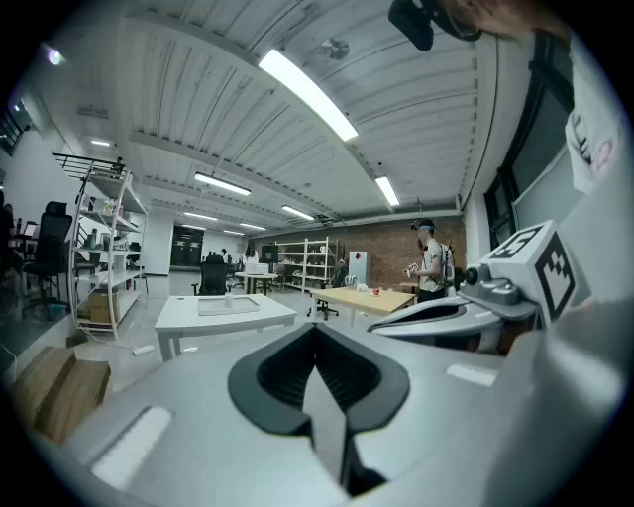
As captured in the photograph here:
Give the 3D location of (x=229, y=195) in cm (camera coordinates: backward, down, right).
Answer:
(-329.4, -142.9, -215.2)

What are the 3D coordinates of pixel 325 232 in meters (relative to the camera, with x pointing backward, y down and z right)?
(-4.723, -0.658, 0.306)

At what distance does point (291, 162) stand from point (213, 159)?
1.216 meters

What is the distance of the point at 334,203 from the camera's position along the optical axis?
3.503 metres

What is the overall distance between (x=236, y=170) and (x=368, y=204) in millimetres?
2842

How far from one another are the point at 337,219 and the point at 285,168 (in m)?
2.315

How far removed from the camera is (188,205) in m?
3.741

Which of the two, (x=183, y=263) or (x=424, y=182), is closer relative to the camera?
(x=424, y=182)

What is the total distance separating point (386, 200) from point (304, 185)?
1.667 metres

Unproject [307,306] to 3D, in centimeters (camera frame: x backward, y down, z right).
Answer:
(-308.8, 115.1, -17.6)

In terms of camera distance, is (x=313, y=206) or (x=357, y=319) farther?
(x=313, y=206)

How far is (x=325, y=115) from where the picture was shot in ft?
3.184

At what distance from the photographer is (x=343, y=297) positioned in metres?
1.336

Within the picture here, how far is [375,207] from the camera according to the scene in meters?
3.454

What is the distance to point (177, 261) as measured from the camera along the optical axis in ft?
12.770

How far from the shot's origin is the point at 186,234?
161.57 inches

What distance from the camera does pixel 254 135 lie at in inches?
59.23

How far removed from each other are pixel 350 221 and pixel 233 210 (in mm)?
3575

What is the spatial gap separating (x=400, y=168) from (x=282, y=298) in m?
3.594

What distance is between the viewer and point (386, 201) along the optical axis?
277.6cm

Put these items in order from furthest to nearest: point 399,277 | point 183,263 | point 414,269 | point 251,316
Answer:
point 183,263, point 399,277, point 414,269, point 251,316

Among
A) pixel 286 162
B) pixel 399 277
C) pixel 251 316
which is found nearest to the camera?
pixel 251 316

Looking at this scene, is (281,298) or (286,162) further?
(281,298)
